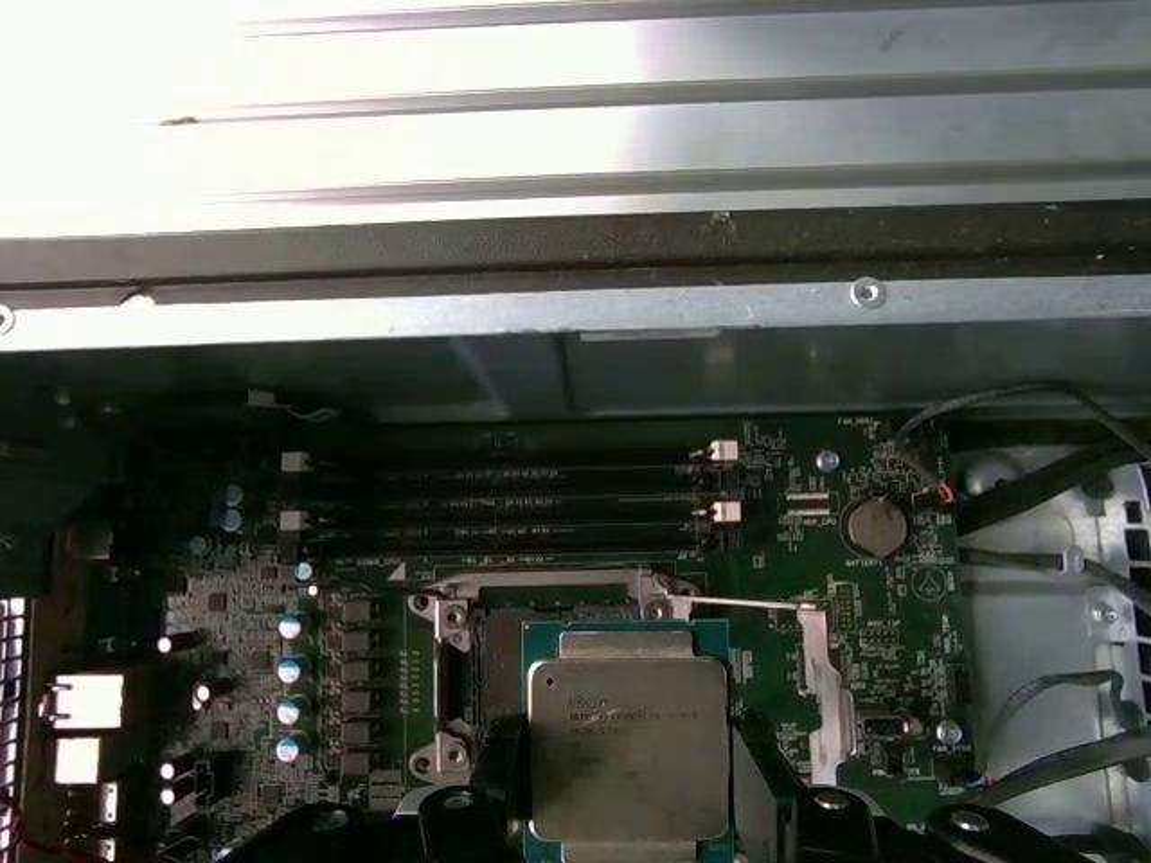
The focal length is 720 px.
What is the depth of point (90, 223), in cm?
30.2
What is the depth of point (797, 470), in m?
0.255
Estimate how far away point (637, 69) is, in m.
0.299
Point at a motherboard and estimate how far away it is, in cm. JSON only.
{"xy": [356, 585], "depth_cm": 25.4}
